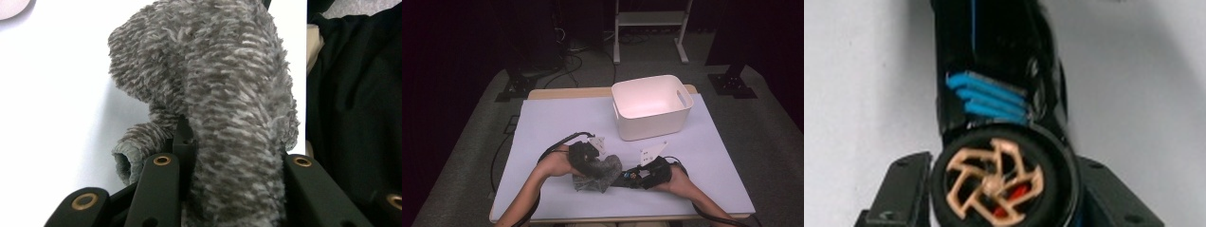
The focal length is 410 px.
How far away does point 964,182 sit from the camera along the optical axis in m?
0.077

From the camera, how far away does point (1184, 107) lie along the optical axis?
158 mm

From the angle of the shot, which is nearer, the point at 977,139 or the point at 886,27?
the point at 977,139

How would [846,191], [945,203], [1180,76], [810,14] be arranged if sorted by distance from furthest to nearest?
[810,14]
[1180,76]
[846,191]
[945,203]

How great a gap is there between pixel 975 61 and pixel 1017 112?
1.5 cm

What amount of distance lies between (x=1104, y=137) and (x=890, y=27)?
0.346 feet

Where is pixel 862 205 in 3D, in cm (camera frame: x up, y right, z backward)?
(-3.2, -5.0, -13.6)

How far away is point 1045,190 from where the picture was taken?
7.5 cm

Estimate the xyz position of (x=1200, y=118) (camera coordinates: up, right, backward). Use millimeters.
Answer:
(-2, 68, -155)

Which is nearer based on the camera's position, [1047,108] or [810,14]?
[1047,108]

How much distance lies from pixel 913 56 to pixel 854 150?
0.050 m

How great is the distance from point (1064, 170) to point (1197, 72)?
111 mm

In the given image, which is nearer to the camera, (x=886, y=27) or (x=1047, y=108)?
(x=1047, y=108)

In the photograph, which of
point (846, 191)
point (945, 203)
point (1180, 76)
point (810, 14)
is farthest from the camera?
point (810, 14)

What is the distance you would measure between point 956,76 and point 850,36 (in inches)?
4.54

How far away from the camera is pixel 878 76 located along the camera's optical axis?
0.558 ft

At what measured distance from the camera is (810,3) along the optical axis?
0.653 ft

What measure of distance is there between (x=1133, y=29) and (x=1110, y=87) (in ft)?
0.107

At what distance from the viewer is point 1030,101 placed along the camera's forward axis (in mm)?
88

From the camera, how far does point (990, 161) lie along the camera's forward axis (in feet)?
0.260

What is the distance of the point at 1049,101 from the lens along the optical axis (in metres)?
0.088

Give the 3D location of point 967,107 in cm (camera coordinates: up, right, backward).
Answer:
(0.1, -0.8, -8.6)

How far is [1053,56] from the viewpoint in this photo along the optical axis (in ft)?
0.315
